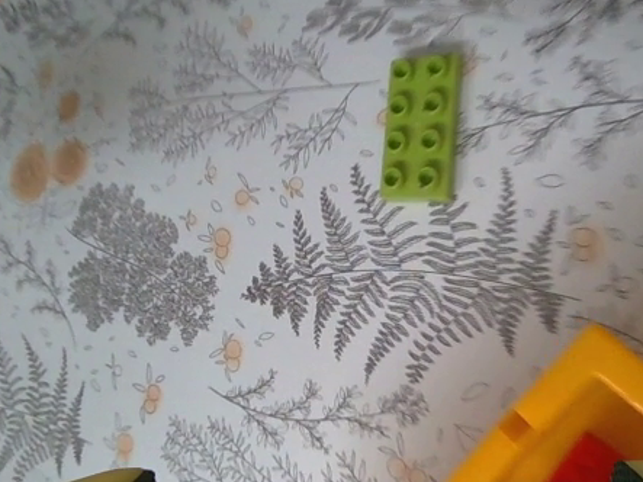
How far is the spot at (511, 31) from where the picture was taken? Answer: 24.3 cm
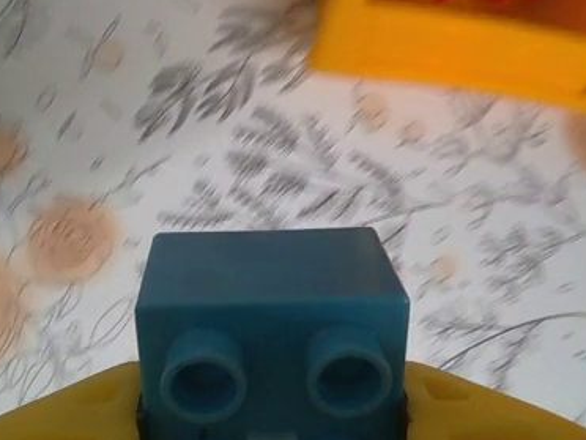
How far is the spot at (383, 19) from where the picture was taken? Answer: 18.9 cm
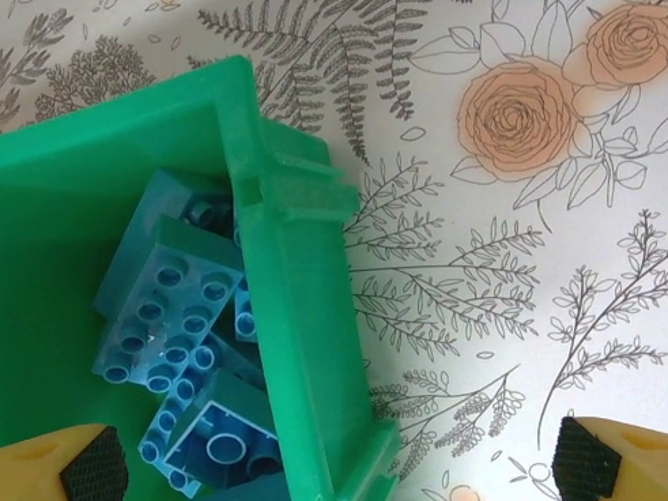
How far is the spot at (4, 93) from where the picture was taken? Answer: 27.2 cm
